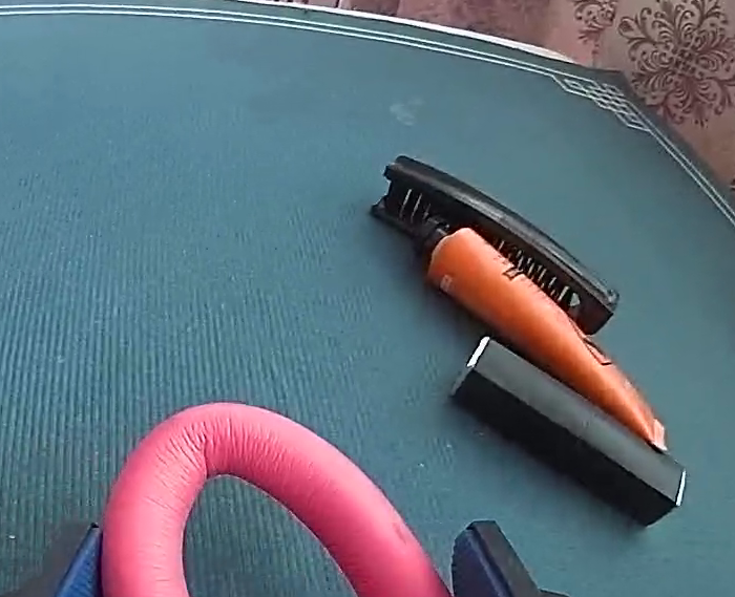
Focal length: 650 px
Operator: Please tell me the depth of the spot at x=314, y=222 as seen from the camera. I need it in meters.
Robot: 0.243
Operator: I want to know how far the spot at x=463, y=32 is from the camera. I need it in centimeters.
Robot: 49.7
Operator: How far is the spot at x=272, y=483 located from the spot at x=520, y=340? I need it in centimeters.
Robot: 11.9
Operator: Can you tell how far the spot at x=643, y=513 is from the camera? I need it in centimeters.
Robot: 18.4
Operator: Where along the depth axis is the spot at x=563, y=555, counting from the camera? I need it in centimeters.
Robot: 16.9
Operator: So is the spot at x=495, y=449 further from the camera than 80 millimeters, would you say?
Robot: Yes.
